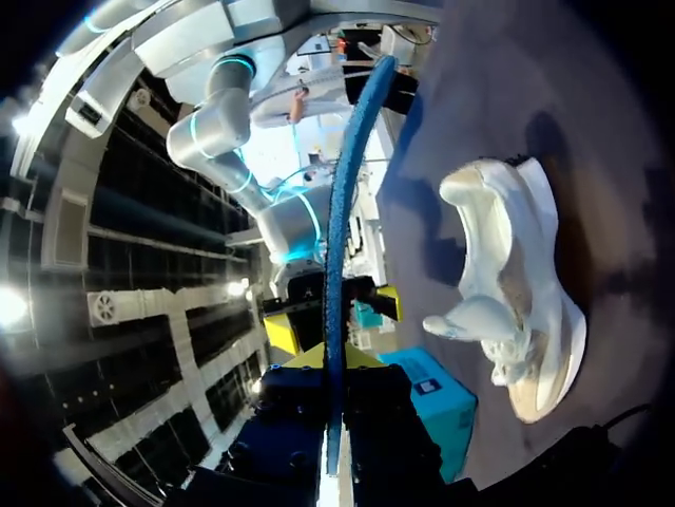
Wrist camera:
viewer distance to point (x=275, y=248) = 40 cm
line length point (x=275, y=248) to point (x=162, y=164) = 524 cm
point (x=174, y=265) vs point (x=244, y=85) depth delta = 355 cm
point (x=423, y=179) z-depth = 47 cm
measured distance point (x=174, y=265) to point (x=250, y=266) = 283 cm
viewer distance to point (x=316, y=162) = 354 cm
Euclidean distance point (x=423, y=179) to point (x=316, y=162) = 344 cm
